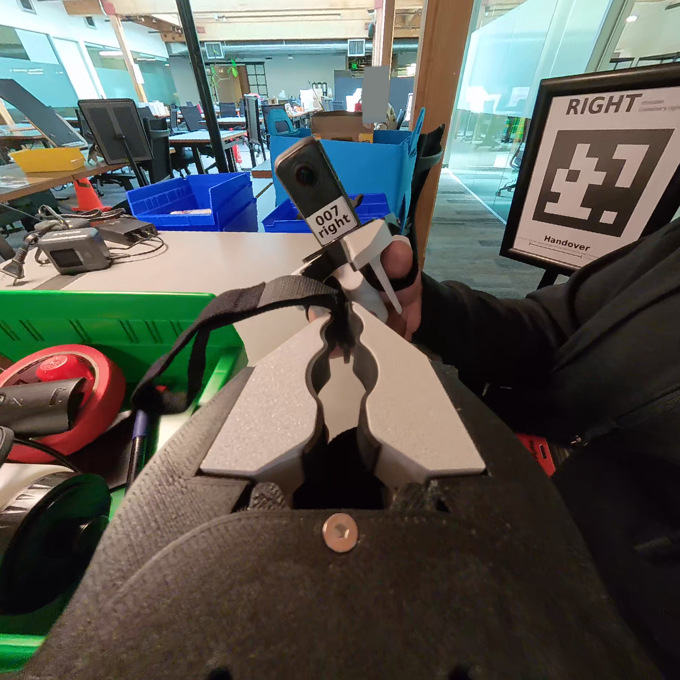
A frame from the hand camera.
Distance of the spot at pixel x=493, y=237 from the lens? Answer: around 283.8 cm
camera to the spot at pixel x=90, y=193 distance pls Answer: around 329.8 cm
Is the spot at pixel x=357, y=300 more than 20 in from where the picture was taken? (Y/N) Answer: N
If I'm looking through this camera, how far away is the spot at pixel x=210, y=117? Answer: around 125.2 cm
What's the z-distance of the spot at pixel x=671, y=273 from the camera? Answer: around 23.9 cm
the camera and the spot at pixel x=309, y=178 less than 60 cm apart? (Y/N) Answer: Y
